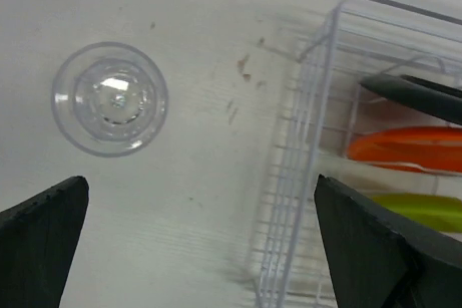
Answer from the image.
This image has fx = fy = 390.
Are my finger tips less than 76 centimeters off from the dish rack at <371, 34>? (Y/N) Y
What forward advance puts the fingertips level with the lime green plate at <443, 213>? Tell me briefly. Estimated 6.4 centimeters.
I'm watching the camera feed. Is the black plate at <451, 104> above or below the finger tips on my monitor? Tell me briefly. The black plate at <451, 104> appears above the finger tips in the photo.
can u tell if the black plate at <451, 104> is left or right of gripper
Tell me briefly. Right, judging by the image.
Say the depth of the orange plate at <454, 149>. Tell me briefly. It's roughly 31.3 centimeters from the lens.
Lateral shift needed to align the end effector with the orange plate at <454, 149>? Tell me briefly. Best guess: 20.0 centimeters to the right.
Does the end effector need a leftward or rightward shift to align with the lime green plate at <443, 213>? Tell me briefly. I'm going with right.
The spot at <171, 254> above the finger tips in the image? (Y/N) N.
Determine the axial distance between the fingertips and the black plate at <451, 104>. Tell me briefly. Roughly 12.7 centimeters.
